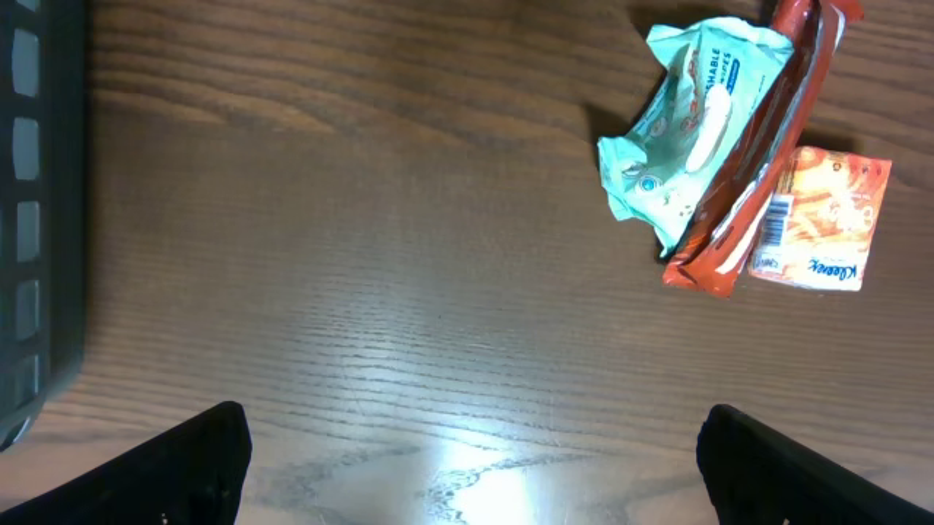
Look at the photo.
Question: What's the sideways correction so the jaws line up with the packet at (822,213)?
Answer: 18.8 centimeters right

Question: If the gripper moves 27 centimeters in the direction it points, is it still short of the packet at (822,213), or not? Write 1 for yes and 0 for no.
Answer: 0

